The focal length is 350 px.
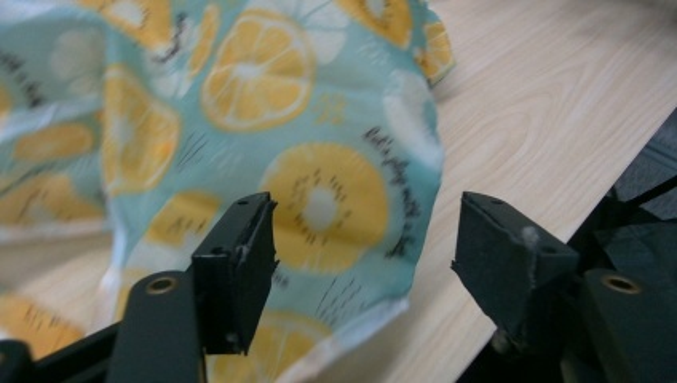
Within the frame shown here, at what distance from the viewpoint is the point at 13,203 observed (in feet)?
0.55

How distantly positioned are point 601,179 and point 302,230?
0.19 m

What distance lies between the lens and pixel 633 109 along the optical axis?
0.804ft

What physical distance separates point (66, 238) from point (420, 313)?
0.17 metres

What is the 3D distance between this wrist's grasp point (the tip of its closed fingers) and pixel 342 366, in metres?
0.07

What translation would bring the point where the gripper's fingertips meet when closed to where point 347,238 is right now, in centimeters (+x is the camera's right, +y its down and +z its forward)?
(-0.6, 1.0, 1.7)

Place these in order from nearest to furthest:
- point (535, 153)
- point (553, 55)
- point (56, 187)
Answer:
point (56, 187) < point (535, 153) < point (553, 55)

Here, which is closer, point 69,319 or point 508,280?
point 508,280

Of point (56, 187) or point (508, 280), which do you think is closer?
point (508, 280)

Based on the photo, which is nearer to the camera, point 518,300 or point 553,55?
point 518,300

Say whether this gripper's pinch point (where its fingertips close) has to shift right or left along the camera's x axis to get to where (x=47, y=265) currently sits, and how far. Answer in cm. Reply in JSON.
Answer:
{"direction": "left", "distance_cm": 14.3}

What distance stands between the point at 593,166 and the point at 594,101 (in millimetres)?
70

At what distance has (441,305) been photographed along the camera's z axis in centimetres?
15.6

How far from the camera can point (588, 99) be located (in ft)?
0.82

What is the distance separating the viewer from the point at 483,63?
270mm

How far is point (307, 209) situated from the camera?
129mm

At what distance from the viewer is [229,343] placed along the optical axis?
0.232ft

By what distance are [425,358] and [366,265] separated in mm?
49

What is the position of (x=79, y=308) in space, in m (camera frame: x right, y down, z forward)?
(-0.111, 0.050, 0.147)

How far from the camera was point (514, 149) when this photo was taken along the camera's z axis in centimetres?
21.6

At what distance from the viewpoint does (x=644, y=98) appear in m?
0.25

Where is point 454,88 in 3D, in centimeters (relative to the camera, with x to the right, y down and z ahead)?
(8.3, -7.4, 24.9)

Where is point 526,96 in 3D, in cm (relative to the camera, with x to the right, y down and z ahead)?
(13.5, -6.9, 24.8)

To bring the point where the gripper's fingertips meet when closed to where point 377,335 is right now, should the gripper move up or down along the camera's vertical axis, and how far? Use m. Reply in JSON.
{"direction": "down", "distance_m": 0.054}

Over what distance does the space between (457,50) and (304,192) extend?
21.9 centimetres

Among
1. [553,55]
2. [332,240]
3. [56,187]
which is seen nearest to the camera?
[332,240]

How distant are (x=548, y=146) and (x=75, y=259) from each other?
26.9cm
